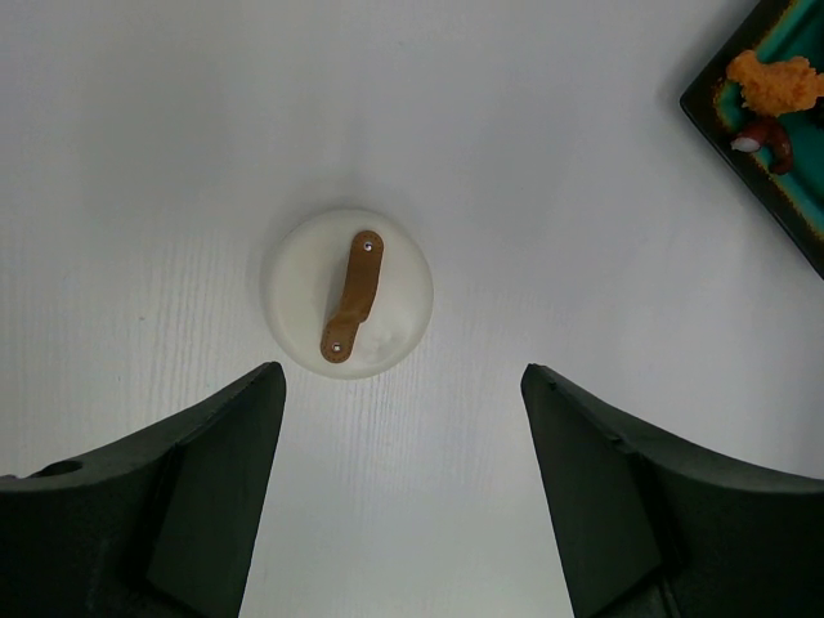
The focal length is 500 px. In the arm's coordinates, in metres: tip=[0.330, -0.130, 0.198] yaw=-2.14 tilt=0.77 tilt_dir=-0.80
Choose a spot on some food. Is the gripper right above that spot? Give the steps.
Food: pixel (777, 89)
Going straight down, the gripper lands at: (353, 318)
Error right in the picture ≈ 0.281 m
Error up in the picture ≈ 0.150 m
Picture right, in the arm's axes = (cos(yaw), sin(yaw)) = (cos(-2.14), sin(-2.14)) = (-0.539, -0.842)
Picture up, in the arm's axes = (-sin(yaw), cos(yaw)) = (0.842, -0.539)
Move = error right * picture right + error up * picture up = 0.281 * (-0.539, -0.842) + 0.150 * (0.842, -0.539) = (-0.025, -0.317) m
Goal = tip + move = (0.330, -0.130) + (-0.025, -0.317) = (0.305, -0.447) m
Distance to move = sqrt((-0.025)^2 + (-0.317)^2) = 0.318 m
Lined up (within 0.02 m)? 0.318 >= 0.02, so no
